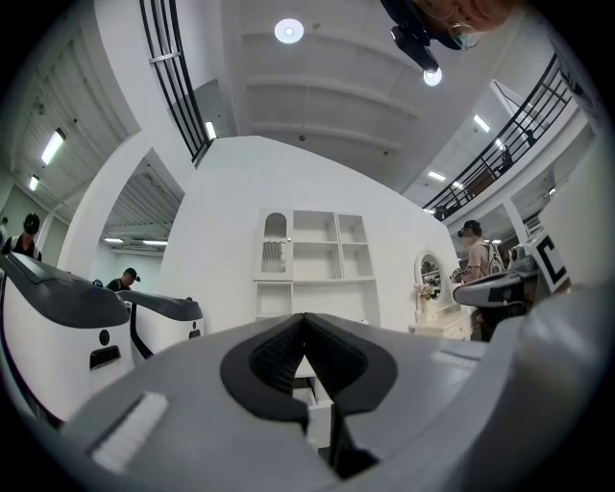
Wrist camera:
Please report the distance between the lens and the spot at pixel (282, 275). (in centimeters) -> 105.1 cm
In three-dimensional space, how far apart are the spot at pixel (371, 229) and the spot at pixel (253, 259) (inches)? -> 53.9 in
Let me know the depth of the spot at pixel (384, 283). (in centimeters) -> 140.2 cm
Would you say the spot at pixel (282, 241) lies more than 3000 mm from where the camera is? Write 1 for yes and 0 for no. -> 0
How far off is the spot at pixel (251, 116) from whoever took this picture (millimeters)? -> 3325 mm
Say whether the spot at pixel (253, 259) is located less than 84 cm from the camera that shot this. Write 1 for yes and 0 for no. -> 0
